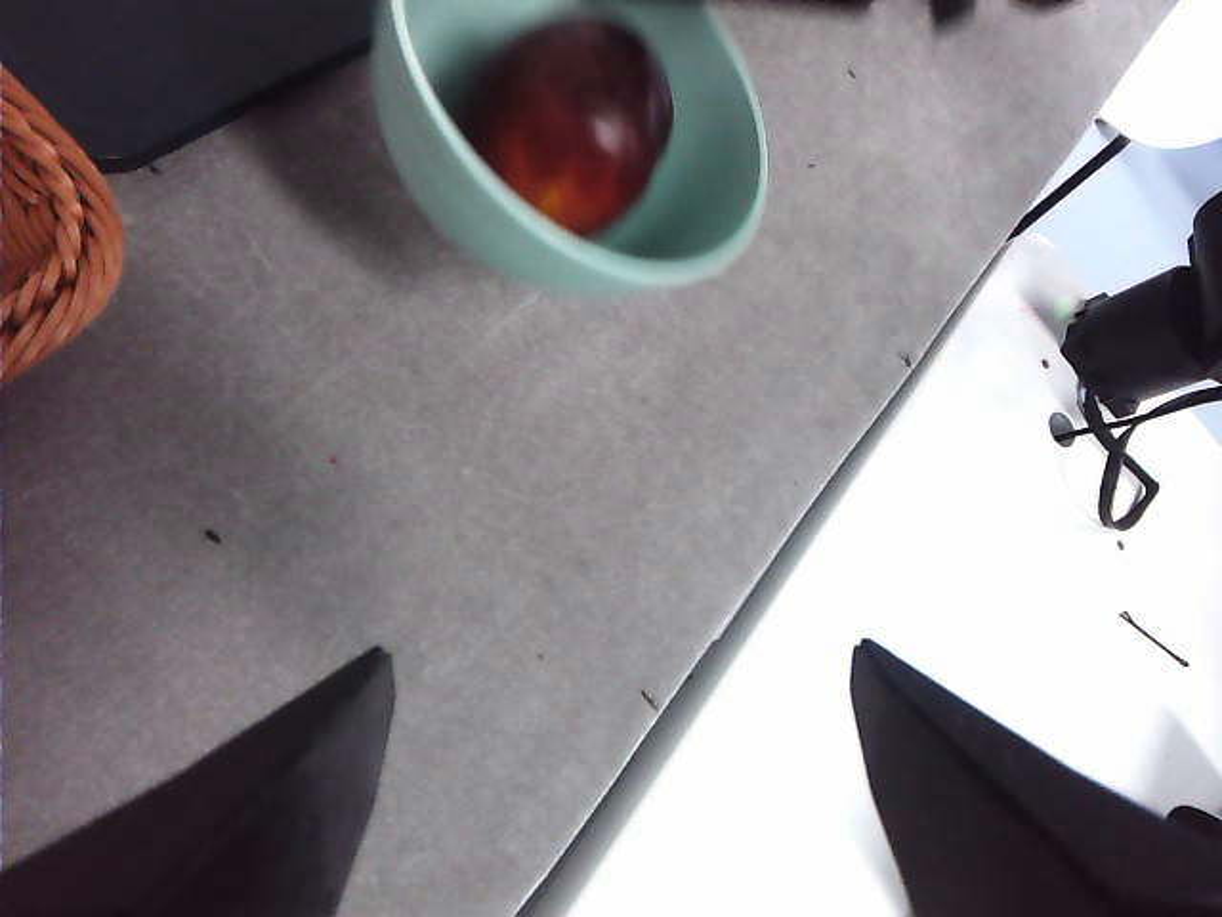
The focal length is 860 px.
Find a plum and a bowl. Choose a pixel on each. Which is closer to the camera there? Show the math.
Plum: at (573, 119), depth ≈ 26.1 cm
Bowl: at (716, 182), depth ≈ 29.9 cm
Depths: 26.1 < 29.9
Closer: plum
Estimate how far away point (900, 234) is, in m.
0.453
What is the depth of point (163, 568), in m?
0.258
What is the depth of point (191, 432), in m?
0.270
